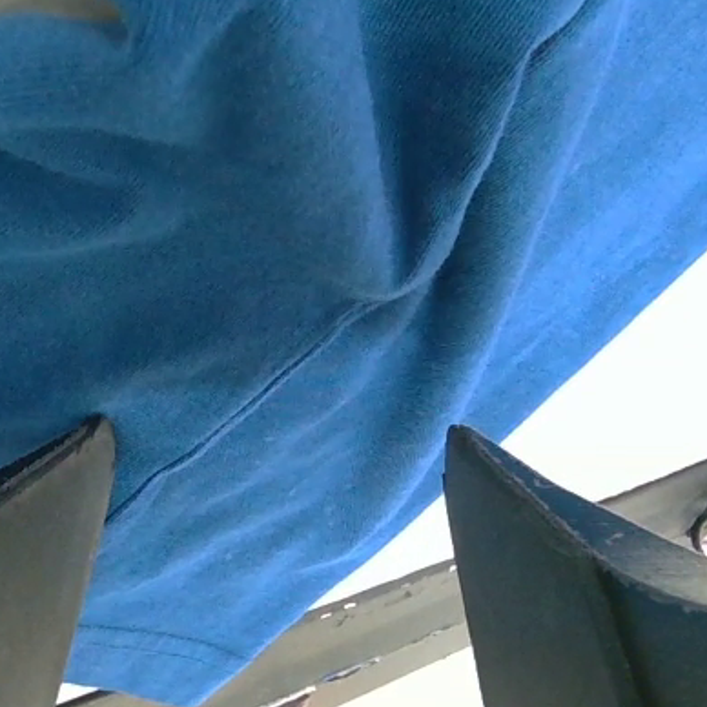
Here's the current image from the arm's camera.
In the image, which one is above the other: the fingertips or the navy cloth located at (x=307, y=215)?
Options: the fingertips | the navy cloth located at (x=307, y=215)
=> the navy cloth located at (x=307, y=215)
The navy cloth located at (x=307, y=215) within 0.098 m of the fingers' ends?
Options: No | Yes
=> Yes
